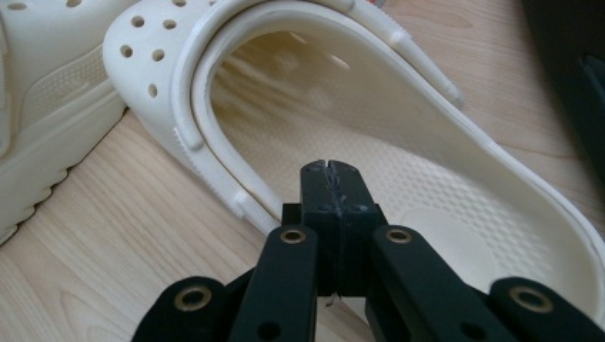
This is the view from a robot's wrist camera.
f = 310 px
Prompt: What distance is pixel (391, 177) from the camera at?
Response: Around 17.0cm.

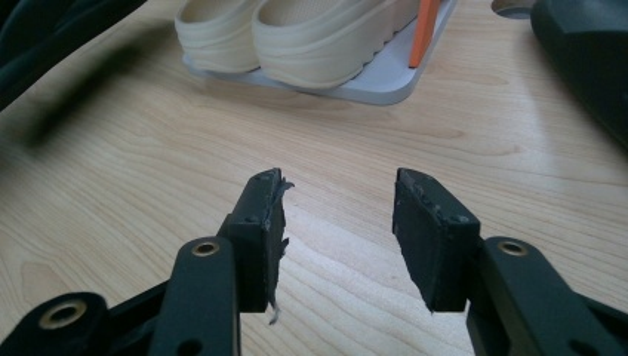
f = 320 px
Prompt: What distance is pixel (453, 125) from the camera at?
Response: Around 21.6cm.

